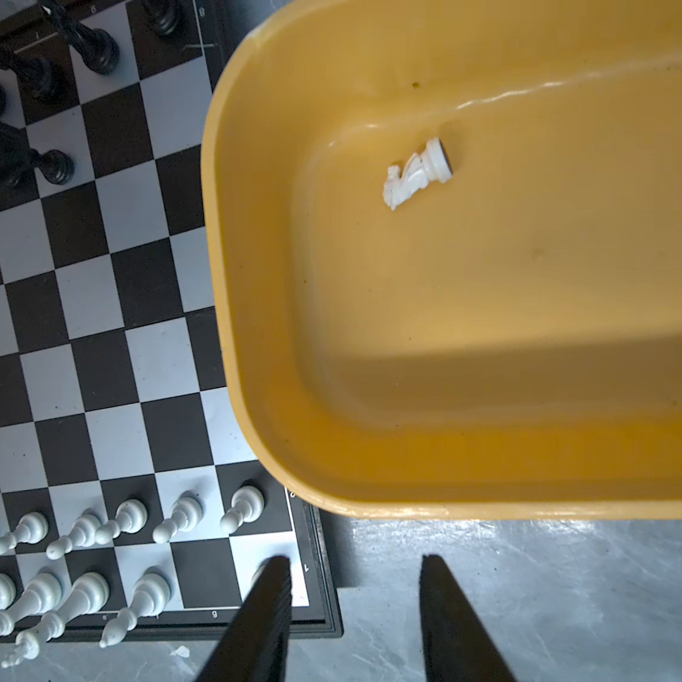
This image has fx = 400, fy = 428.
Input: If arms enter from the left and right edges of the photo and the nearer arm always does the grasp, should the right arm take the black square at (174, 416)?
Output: No.
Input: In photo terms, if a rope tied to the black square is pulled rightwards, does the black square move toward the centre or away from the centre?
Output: Toward the centre.
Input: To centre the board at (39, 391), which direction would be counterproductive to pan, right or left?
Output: Right.
